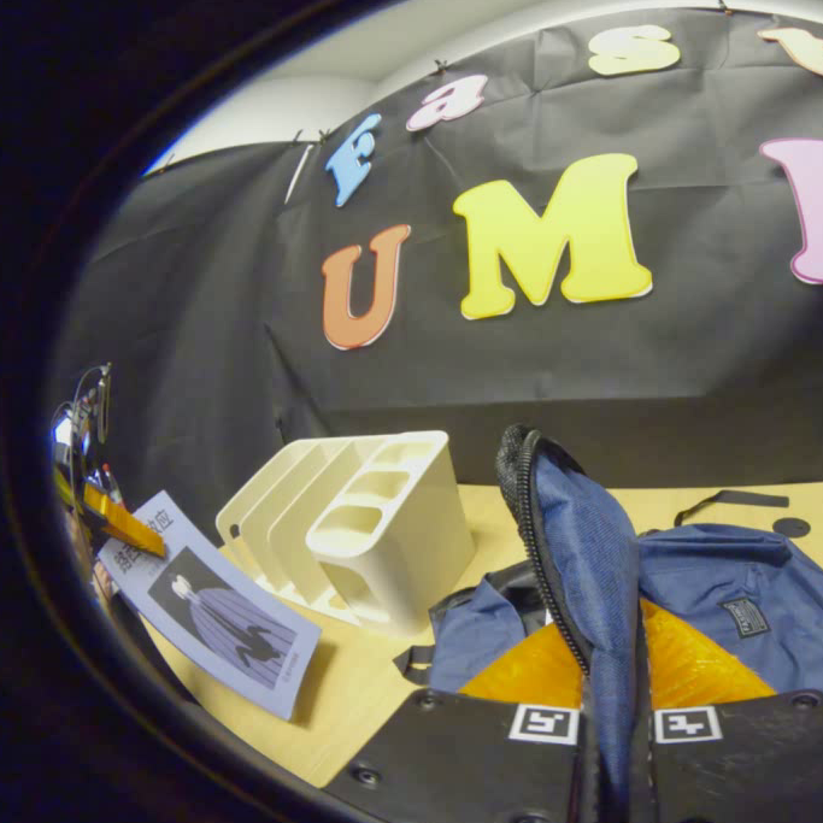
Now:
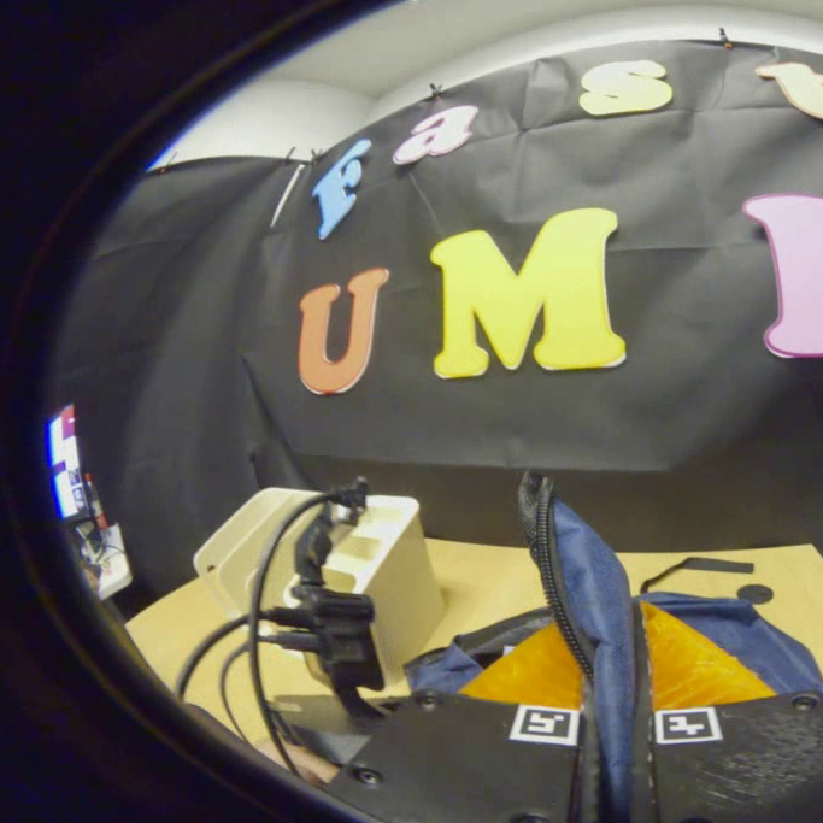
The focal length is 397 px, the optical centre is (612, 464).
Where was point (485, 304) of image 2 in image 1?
[509, 246]
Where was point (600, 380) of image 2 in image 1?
[628, 310]
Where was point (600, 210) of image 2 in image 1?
[620, 154]
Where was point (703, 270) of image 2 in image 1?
[725, 205]
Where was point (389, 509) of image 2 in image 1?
[418, 443]
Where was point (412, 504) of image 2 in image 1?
[441, 436]
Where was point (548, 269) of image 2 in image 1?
[572, 209]
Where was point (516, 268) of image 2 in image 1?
[539, 210]
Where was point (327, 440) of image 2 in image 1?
[354, 393]
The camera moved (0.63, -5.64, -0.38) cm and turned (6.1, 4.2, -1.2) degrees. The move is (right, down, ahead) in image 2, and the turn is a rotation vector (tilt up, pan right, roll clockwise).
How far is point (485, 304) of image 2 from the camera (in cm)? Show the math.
In image 1: (509, 246)
Lens distortion: too large to triangulate
Depth by eye: about 59.9 cm
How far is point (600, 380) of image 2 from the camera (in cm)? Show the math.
In image 1: (628, 310)
Lens distortion: too large to triangulate
Depth by eye: about 58.4 cm
